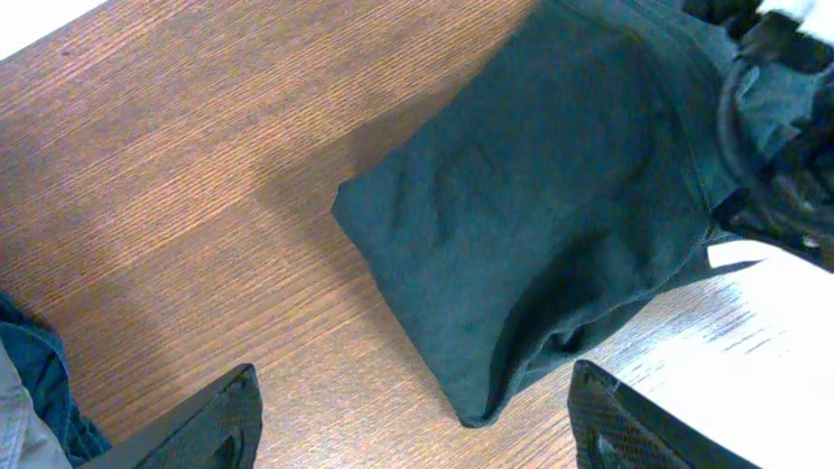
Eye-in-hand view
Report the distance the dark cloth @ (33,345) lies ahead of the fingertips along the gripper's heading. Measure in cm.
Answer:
12.3 cm
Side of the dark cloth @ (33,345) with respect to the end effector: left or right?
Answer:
Left
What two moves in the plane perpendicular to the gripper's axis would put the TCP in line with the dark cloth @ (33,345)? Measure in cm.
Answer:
22.9 cm to the left and 9.7 cm down
